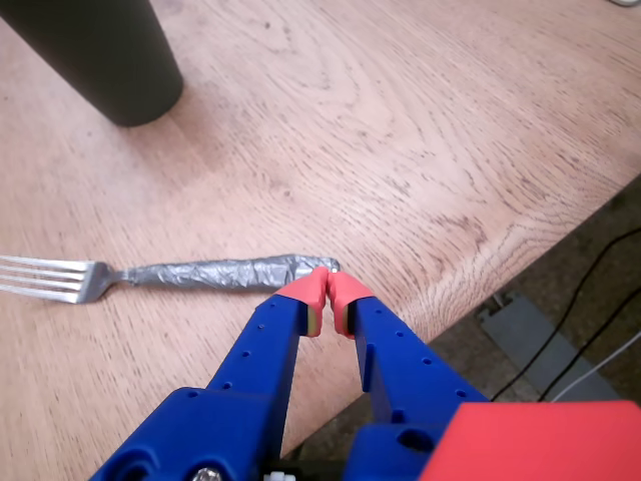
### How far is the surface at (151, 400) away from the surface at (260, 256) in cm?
~7.8 cm.

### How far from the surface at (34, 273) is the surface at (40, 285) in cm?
~0.8 cm.

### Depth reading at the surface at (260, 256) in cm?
~29.1 cm.

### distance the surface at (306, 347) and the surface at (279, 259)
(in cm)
~4.0 cm.

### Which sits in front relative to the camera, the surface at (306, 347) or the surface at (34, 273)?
The surface at (306, 347).

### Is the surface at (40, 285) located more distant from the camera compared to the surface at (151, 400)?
Yes.

